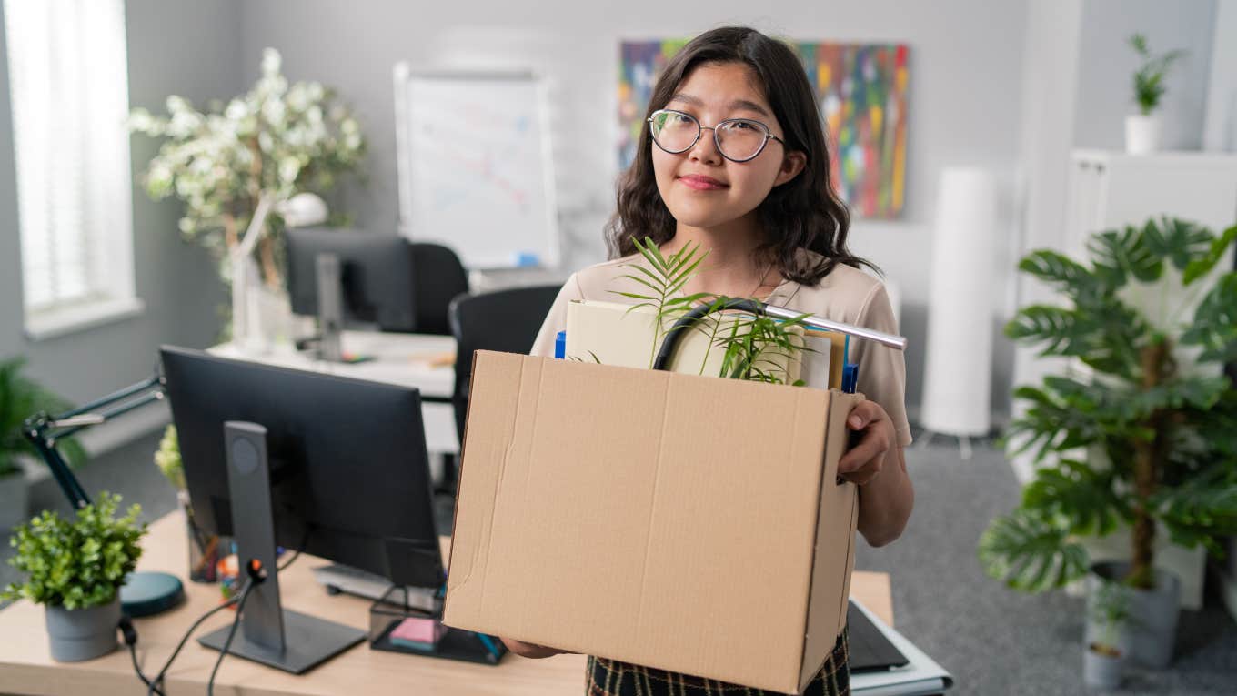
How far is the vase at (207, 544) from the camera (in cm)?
181.5
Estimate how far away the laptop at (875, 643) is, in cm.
150.5
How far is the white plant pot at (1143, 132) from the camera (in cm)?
375.4
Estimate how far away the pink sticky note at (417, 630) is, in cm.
158.3
